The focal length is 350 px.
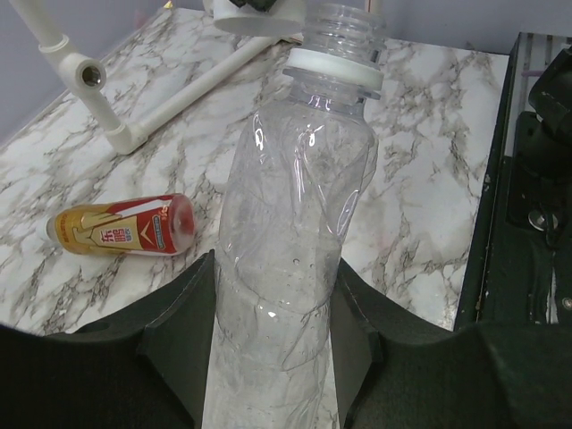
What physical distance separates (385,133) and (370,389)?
0.481 metres

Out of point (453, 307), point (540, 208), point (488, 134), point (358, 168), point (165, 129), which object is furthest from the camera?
point (165, 129)

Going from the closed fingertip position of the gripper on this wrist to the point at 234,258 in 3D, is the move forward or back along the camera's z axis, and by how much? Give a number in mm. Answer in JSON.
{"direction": "back", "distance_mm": 31}

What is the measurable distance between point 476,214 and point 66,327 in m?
0.492

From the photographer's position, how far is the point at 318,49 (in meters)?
0.095

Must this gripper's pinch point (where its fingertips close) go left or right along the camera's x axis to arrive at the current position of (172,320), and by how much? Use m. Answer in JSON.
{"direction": "left", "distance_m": 0.021}

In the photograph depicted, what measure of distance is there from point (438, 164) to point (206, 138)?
0.337m

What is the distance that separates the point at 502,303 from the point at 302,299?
332 millimetres

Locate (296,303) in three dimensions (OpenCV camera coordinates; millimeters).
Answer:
(2, 27, 112)

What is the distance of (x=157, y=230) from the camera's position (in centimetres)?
37.1

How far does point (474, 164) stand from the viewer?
463mm

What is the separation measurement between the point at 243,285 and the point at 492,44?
72.5 cm

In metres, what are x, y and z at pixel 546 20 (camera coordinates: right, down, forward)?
(0.423, -0.327, 0.571)

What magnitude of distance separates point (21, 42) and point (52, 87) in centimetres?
8.0

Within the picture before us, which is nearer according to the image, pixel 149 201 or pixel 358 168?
pixel 358 168

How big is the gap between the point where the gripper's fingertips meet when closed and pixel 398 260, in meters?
0.281

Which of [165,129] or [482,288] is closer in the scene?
[482,288]

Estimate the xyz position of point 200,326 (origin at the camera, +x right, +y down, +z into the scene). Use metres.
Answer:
(-0.028, 0.034, 0.111)

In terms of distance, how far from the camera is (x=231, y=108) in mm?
571

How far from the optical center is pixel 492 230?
406 millimetres

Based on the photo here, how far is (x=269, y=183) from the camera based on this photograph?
0.107 metres

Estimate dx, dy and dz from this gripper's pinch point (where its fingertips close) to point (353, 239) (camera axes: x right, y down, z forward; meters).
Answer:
(0.083, 0.005, 0.268)

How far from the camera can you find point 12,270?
1.428ft

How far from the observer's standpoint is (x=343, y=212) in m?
0.110

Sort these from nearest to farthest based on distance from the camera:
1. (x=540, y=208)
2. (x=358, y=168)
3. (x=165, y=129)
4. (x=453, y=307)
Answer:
(x=358, y=168) → (x=453, y=307) → (x=540, y=208) → (x=165, y=129)

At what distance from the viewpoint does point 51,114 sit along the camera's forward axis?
0.608 meters

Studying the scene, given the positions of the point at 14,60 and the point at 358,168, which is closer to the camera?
the point at 358,168
